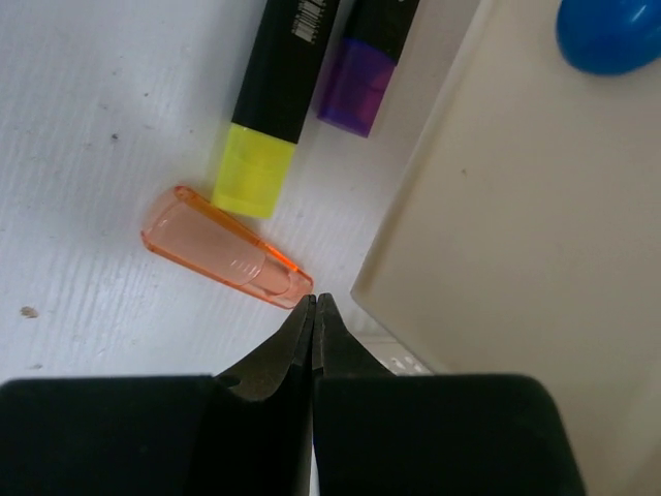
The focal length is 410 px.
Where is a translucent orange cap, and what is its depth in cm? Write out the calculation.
Pixel: (227, 248)
Endpoints: (216, 280), (243, 226)
Size in pixels = √((243 - 216)² + (280 - 226)²) = 60 px
True size ≈ 2.5 cm
Depth = focal length × true size / size in pixels = 410 × 2.5 / 60 = 17.1 cm
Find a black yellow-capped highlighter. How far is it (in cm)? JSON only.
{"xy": [263, 114], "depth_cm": 14.5}
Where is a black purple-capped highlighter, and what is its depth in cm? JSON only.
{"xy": [367, 62], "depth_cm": 15.7}
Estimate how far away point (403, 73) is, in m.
0.187
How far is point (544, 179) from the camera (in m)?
0.078
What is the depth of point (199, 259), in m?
0.157
